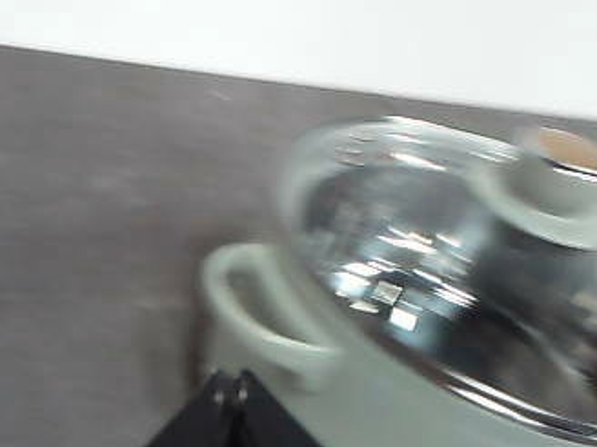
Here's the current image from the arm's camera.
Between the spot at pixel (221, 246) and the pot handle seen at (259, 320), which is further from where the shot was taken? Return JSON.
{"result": "spot at pixel (221, 246)"}
